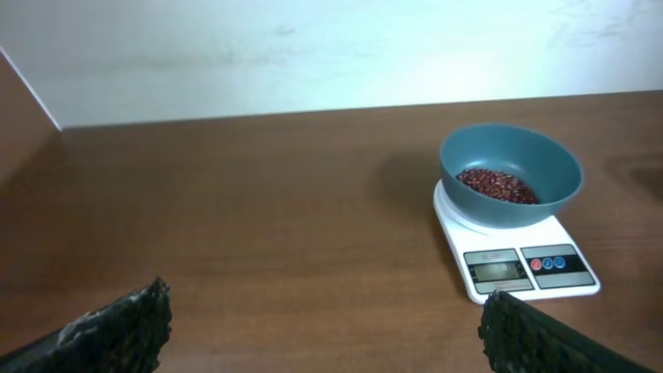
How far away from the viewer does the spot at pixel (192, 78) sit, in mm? About 673mm from the camera.
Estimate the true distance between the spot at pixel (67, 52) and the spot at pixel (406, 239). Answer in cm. I get 69.9cm.
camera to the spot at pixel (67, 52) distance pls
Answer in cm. That's 62.4cm.
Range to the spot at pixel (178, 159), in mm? Estimated at 622mm.
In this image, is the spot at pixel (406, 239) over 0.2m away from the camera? yes
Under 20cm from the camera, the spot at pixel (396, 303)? no
